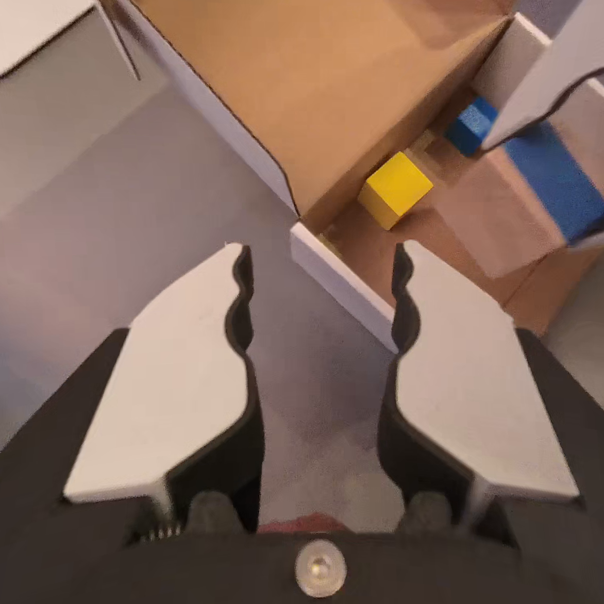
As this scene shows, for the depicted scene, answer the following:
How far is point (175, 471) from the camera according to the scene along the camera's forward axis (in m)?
0.07

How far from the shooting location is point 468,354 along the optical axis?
0.270 ft

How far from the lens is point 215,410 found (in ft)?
0.24

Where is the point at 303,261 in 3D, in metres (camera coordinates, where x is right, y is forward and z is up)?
(0.002, 0.205, 0.021)

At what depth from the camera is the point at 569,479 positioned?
0.06 m

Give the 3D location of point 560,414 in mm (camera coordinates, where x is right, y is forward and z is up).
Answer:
(45, 71, -19)

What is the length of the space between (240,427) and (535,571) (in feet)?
0.15

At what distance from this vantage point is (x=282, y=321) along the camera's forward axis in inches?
8.61

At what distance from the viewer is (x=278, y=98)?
17.0 centimetres

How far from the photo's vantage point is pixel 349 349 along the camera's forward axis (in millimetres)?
219

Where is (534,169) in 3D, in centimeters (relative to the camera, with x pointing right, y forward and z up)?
(8.0, 13.5, 4.6)

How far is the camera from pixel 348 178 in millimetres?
185

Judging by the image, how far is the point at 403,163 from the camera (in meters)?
0.20
